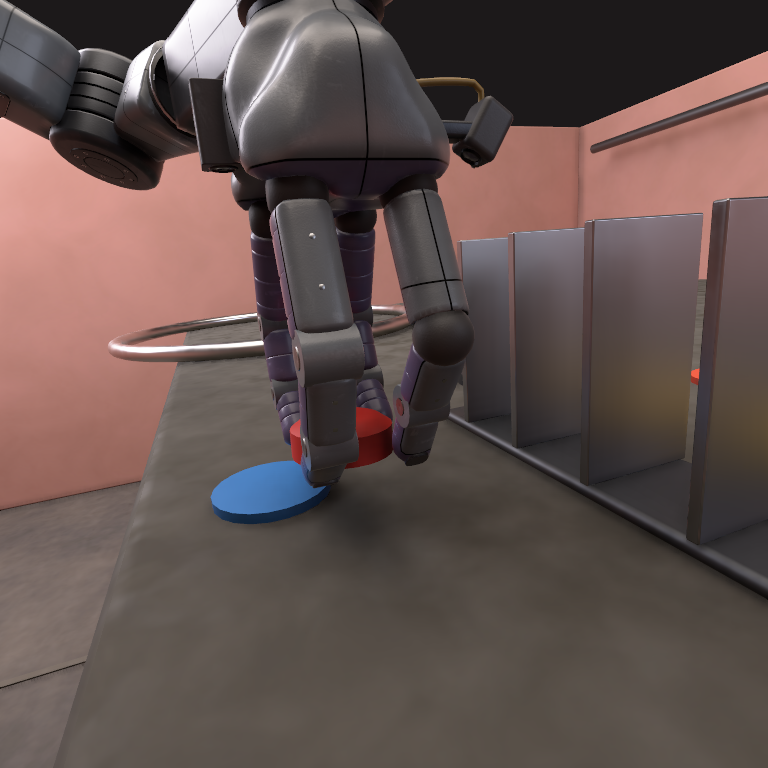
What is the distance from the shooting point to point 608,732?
12.9cm

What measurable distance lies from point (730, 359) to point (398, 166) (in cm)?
14.1

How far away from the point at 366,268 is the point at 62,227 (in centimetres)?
217.8

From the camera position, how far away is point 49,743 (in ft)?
3.17

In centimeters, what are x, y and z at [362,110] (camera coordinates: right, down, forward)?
(-0.7, -9.1, 15.7)

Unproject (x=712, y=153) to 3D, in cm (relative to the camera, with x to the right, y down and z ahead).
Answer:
(140.6, -98.7, 202.5)

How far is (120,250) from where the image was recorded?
2005 millimetres

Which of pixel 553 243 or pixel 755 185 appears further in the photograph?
pixel 755 185

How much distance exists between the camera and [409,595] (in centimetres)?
18.8

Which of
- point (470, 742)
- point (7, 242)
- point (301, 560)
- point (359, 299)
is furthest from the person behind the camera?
point (7, 242)

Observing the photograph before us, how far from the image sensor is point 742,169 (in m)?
1.93

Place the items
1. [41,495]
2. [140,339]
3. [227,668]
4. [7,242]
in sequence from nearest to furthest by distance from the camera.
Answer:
1. [227,668]
2. [140,339]
3. [7,242]
4. [41,495]

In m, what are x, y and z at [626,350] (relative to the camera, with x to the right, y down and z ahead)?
(0.121, -0.017, 0.236)

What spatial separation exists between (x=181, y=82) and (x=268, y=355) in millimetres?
287

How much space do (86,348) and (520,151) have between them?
236.4 centimetres

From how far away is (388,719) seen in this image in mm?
138

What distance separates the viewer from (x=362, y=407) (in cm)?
26.9

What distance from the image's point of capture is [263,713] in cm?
14.3

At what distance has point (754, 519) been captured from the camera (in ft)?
0.66

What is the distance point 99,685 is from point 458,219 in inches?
102.38

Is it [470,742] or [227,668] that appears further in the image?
[227,668]

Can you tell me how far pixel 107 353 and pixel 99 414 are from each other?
27.7cm

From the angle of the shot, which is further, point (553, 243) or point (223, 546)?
point (553, 243)
